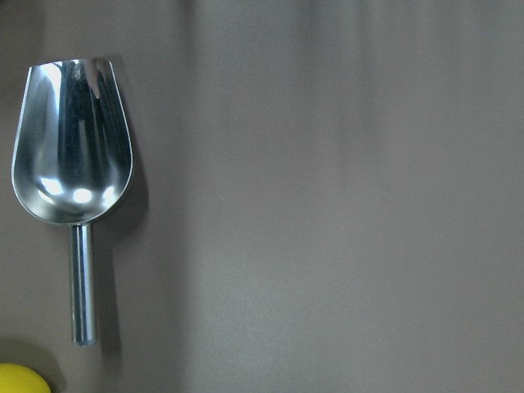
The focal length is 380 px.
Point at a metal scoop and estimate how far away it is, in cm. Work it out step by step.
Location: (74, 155)
Edge pixels: (14, 189), (113, 206)
Apparent size = √((113 − 14)² + (206 − 189)²) = 100 px
Actual size ≈ 7.9 cm
Distance = focal length × actual size / apparent size = 380 × 7.9 / 100 = 30.0 cm
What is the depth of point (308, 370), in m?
0.356
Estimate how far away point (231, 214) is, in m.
0.347
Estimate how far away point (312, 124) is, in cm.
34.2
